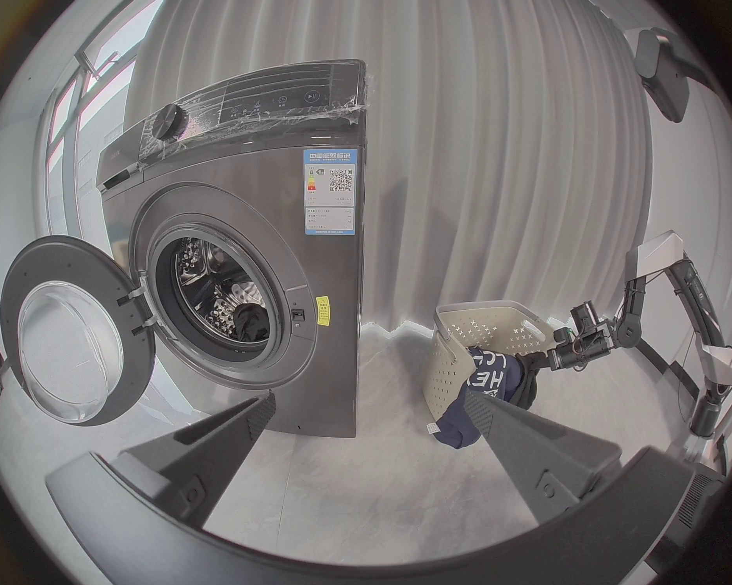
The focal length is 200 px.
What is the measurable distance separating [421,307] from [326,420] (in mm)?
732

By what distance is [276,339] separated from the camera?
0.354m

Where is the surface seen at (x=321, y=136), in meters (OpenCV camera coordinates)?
(-0.054, -0.190, 0.206)

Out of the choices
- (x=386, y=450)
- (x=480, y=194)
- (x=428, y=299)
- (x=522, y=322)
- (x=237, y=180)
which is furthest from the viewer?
(x=428, y=299)

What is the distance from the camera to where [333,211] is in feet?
0.819

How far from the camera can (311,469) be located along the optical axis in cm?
44.8

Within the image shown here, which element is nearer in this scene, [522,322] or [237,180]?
[237,180]

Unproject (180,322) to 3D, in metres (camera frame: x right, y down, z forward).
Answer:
(-0.447, 0.073, 0.378)

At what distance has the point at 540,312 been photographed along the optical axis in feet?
3.465

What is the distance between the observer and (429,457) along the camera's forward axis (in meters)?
0.489

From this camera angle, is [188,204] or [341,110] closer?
[341,110]

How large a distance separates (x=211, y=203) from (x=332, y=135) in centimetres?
20.4

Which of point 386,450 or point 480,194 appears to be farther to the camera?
point 480,194

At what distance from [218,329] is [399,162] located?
82.2 cm

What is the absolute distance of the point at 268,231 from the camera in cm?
26.5

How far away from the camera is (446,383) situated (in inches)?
20.44

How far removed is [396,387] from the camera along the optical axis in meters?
0.740

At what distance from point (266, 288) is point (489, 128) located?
1.008 meters

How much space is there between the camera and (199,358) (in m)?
0.399

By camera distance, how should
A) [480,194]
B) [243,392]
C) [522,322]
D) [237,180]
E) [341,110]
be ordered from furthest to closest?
[480,194] → [522,322] → [243,392] → [237,180] → [341,110]

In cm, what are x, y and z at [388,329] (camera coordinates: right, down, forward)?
(11.6, 19.0, 102.9)

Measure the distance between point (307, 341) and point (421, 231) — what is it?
0.722 meters

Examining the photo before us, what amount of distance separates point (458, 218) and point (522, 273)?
51.7 centimetres
